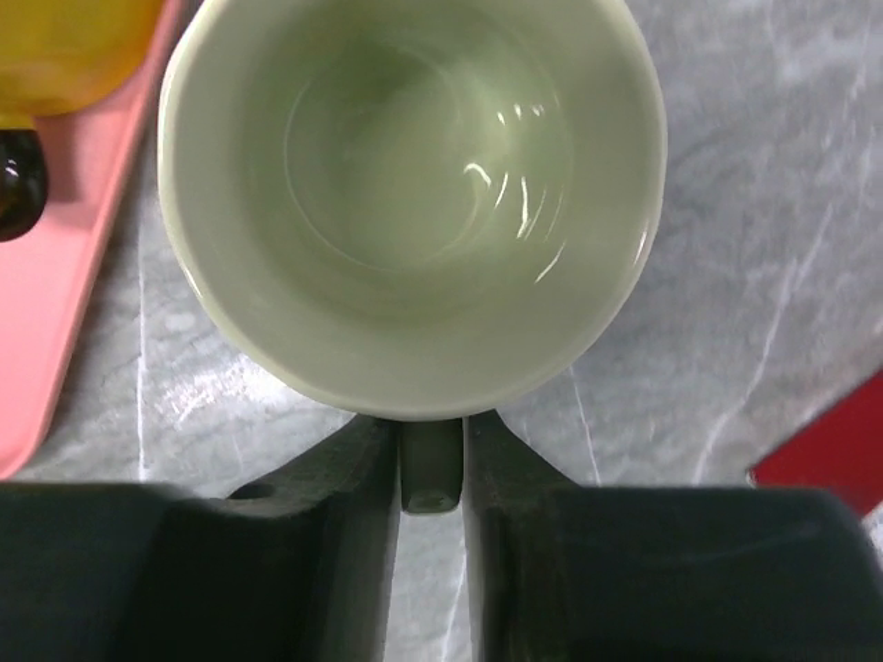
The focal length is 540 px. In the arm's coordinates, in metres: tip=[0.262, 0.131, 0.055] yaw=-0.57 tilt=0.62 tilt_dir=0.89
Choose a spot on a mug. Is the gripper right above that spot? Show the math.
Mug: pixel (411, 189)
Where the gripper would land: (432, 395)
Gap right in the picture ≈ -0.005 m
Gap up in the picture ≈ 0.055 m
Picture right, in the arm's axes = (cos(yaw), sin(yaw)) = (cos(-0.57), sin(-0.57)) = (0.842, -0.540)
Picture up, in the arm's axes = (-sin(yaw), cos(yaw)) = (0.540, 0.842)
Move = gap right × picture right + gap up × picture up = -0.005 × (0.842, -0.540) + 0.055 × (0.540, 0.842) = (0.025, 0.049) m
New position = tip + move = (0.262, 0.131) + (0.025, 0.049) = (0.287, 0.180) m
Length of the move = √(0.025² + 0.049²) = 0.055 m
Lined up (within 0.02 m)? 0.055 ≥ 0.02, so no
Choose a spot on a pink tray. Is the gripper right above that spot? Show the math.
Pink tray: pixel (50, 265)
Where the gripper would land: (432, 395)
Gap right in the picture ≈ -0.121 m
Gap up in the picture ≈ 0.032 m
Picture right, in the arm's axes = (cos(yaw), sin(yaw)) = (cos(-0.57), sin(-0.57)) = (0.842, -0.540)
Picture up, in the arm's axes = (-sin(yaw), cos(yaw)) = (0.540, 0.842)
Move = gap right × picture right + gap up × picture up = -0.121 × (0.842, -0.540) + 0.032 × (0.540, 0.842) = (-0.085, 0.092) m
New position = tip + move = (0.262, 0.131) + (-0.085, 0.092) = (0.177, 0.223) m
Length of the move = √((-0.085)² + 0.092²) = 0.125 m
Lined up (within 0.02 m)? 0.125 ≥ 0.02, so no
